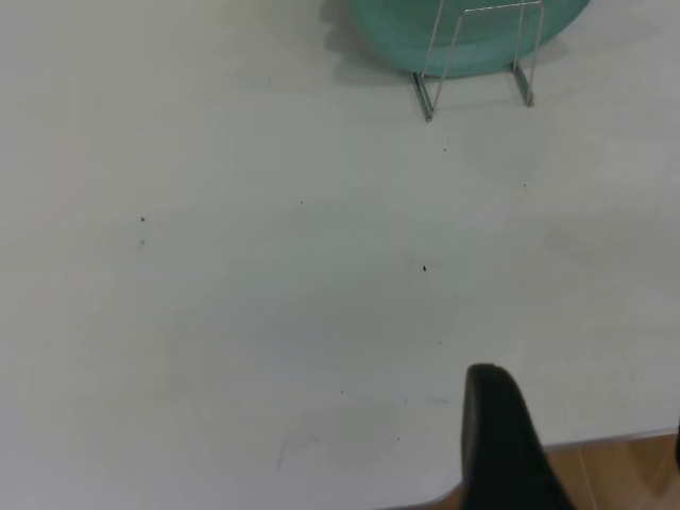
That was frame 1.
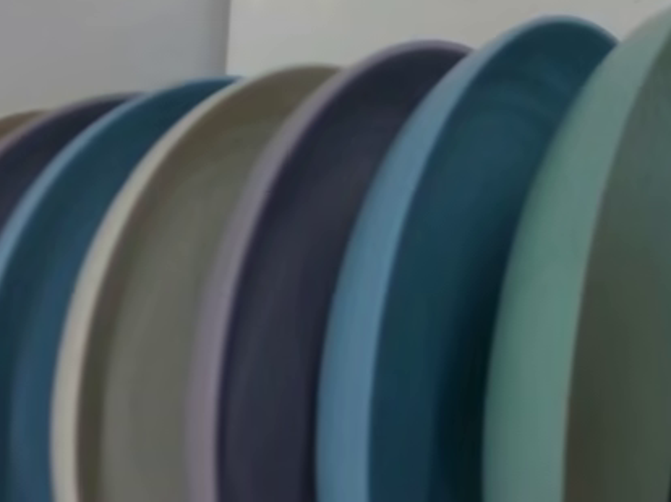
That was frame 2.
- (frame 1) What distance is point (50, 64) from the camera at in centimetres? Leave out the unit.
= 57.7
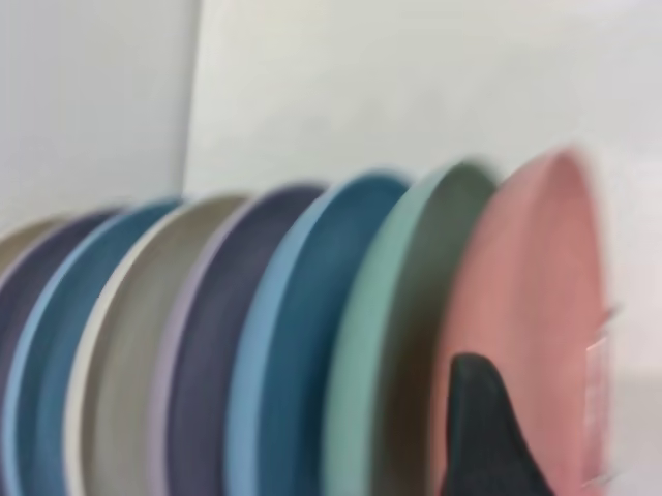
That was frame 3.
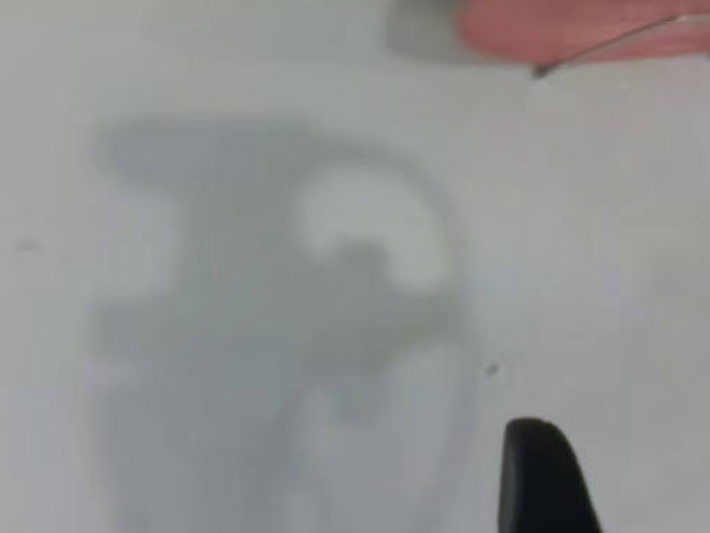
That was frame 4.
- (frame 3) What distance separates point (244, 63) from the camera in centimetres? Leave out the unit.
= 50.0
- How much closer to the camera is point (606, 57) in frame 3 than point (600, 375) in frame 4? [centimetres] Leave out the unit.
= 5.9
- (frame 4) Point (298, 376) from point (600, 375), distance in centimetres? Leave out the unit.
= 14.6
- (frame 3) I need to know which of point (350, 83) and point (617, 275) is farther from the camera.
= point (350, 83)
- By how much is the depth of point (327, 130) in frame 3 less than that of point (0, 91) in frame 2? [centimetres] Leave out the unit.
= 9.4
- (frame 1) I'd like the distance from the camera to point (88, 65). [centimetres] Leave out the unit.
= 57.5
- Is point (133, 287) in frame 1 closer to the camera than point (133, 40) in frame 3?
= Yes
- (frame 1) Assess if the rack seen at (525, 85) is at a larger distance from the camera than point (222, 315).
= Yes
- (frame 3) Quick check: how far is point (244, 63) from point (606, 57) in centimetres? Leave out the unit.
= 26.7
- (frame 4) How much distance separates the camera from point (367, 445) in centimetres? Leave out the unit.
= 41.7
